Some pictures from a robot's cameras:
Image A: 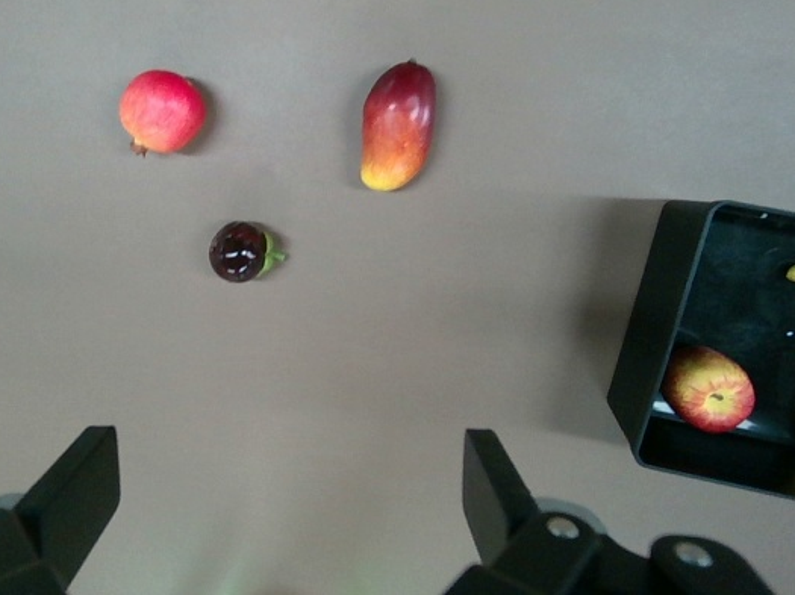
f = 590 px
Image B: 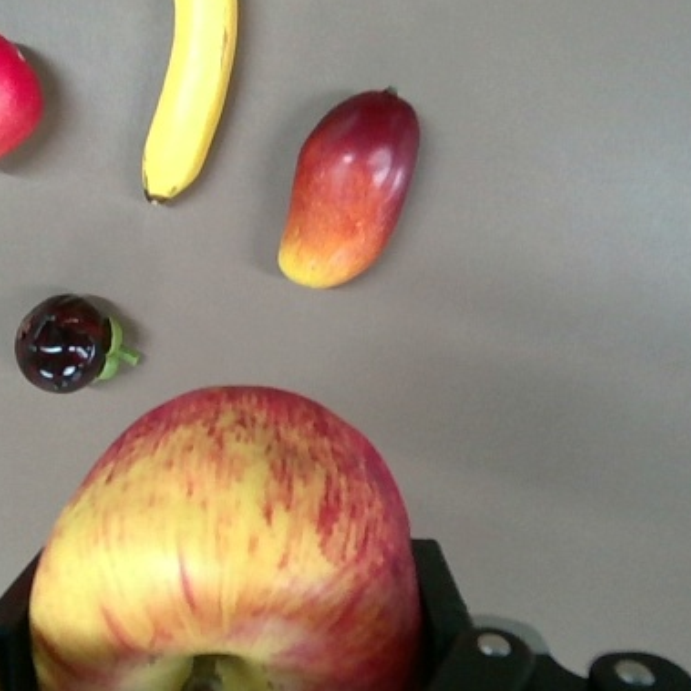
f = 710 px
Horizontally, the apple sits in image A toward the right.
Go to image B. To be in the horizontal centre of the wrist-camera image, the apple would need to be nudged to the right.
